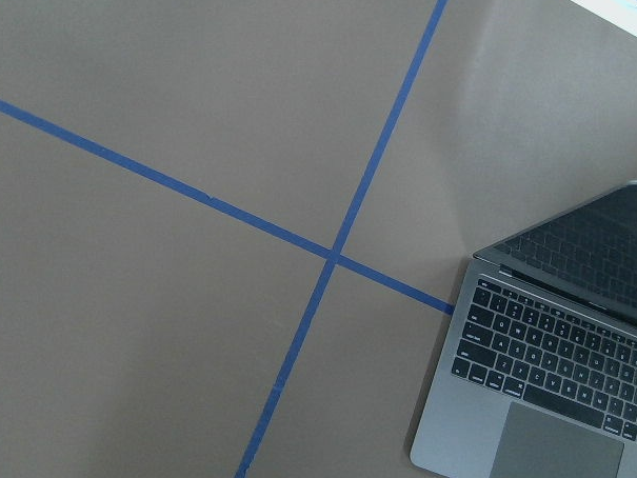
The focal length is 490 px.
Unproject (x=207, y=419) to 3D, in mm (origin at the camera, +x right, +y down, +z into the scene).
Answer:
(-102, 167, 450)

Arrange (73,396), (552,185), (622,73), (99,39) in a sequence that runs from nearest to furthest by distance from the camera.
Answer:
(73,396) < (99,39) < (552,185) < (622,73)

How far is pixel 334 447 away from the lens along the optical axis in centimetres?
46.4

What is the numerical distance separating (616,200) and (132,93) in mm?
429

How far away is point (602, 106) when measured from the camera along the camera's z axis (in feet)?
1.846

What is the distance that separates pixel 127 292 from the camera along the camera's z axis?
1.493 feet

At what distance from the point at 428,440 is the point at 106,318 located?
32.6cm

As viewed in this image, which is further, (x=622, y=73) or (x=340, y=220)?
(x=622, y=73)

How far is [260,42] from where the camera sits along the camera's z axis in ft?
1.670

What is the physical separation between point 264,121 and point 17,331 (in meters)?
0.300

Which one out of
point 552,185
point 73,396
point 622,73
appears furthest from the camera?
point 622,73

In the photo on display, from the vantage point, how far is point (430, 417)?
0.476 meters

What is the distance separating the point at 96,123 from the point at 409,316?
1.178ft

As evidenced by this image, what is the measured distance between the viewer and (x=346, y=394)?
1.550 feet

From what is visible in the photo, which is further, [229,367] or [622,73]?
[622,73]

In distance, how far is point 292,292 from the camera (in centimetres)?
47.8

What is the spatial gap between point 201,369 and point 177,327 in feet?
0.146

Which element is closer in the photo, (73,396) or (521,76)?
(73,396)

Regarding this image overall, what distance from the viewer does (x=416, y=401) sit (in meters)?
0.482

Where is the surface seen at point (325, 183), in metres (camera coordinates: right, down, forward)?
(0.008, -0.056, 0.499)

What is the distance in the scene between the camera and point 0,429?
0.423m

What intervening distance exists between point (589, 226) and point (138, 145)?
1.323ft

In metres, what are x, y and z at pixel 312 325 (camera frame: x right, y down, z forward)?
(-0.006, 0.085, 0.477)
